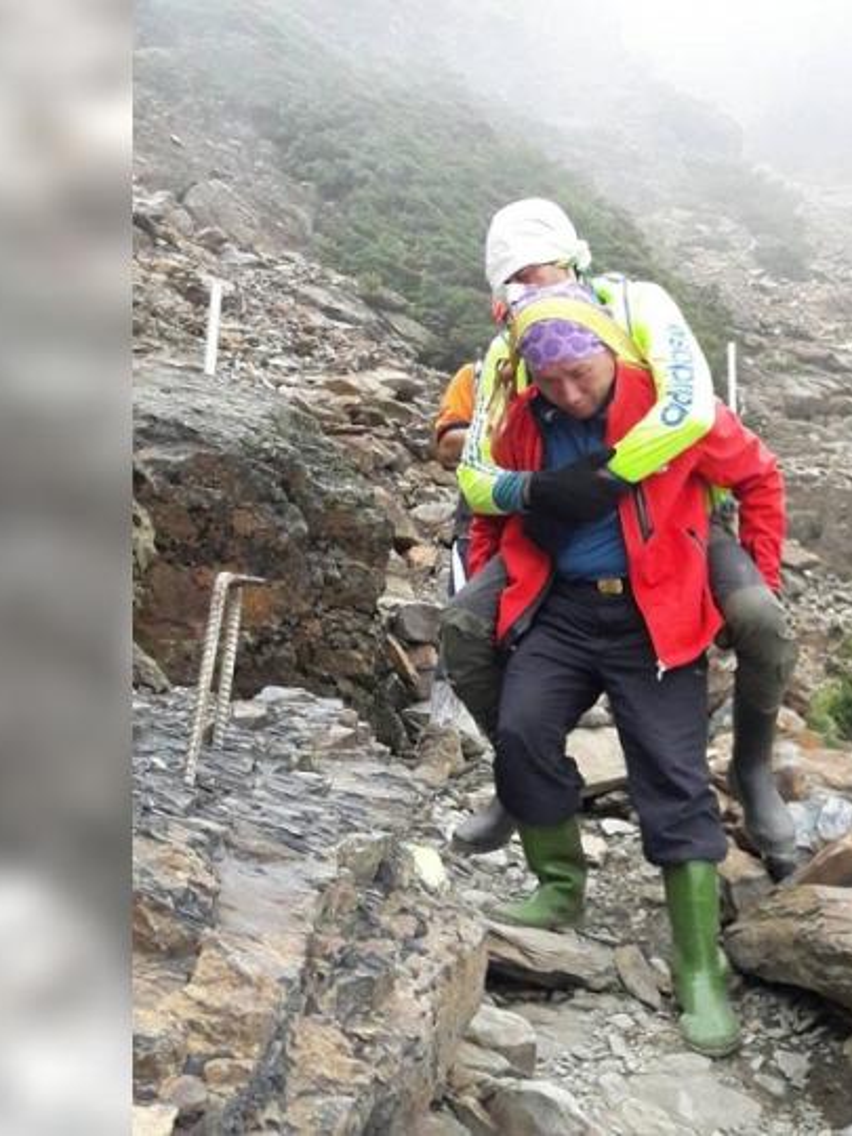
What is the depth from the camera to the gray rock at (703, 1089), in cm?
265.6
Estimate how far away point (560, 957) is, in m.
3.051
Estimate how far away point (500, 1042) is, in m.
2.646
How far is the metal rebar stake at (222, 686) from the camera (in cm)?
246.9
